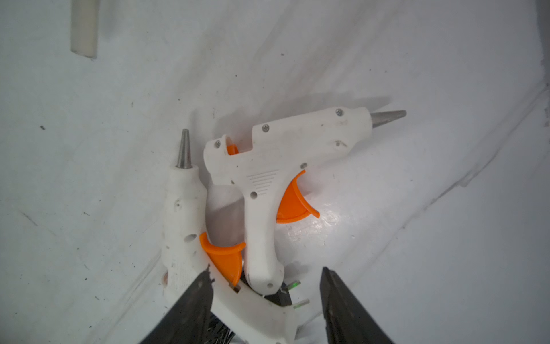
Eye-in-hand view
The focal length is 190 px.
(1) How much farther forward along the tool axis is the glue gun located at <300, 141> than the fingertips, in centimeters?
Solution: 4.8 centimeters
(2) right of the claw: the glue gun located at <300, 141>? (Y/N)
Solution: Y
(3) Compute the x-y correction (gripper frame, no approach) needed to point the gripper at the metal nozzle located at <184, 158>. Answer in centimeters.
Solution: 5.6 centimeters left, then 3.8 centimeters up
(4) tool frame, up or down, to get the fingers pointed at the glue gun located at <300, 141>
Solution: up
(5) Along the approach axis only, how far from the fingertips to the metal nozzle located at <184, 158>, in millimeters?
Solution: 56 millimeters
